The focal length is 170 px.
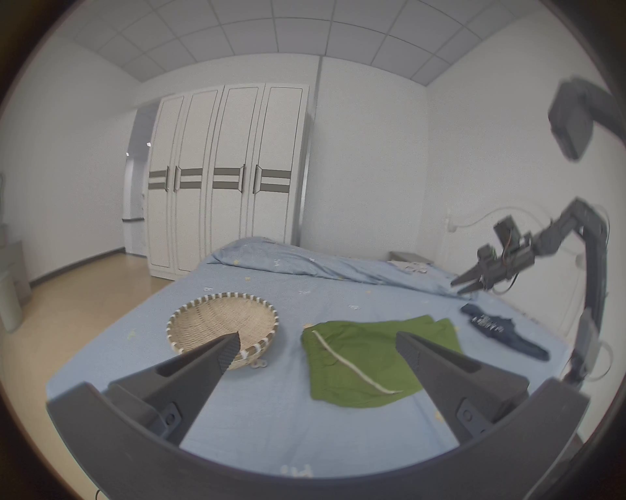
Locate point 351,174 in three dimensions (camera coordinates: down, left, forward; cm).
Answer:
(-88.3, -44.3, 182.2)

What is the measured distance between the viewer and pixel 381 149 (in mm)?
1754

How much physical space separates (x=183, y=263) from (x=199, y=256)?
214 mm

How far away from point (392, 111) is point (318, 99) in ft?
3.06

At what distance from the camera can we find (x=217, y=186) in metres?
1.28

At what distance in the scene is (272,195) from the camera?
4.389ft

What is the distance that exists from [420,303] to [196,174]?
189.2 cm

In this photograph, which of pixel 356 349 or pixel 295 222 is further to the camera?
pixel 295 222

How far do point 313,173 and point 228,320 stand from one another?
1.74m

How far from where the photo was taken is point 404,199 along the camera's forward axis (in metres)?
1.91

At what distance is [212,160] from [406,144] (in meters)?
2.17

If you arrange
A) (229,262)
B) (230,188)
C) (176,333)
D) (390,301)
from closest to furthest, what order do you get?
1. (176,333)
2. (390,301)
3. (229,262)
4. (230,188)

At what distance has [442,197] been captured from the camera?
5.041 ft

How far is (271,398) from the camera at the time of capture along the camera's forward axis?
258mm

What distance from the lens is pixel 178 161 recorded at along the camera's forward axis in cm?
117.8

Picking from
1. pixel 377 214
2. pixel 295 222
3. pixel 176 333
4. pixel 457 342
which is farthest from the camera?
pixel 377 214

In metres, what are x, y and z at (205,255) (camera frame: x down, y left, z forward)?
(0.037, 0.995, 1.398)

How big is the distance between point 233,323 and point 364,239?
1.79 m

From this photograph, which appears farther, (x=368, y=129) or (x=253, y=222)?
(x=368, y=129)

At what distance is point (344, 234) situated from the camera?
1969 mm

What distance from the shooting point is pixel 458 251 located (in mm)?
1261

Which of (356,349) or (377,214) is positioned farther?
(377,214)

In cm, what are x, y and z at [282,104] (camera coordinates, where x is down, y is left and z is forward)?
(-126.0, 26.0, 115.3)
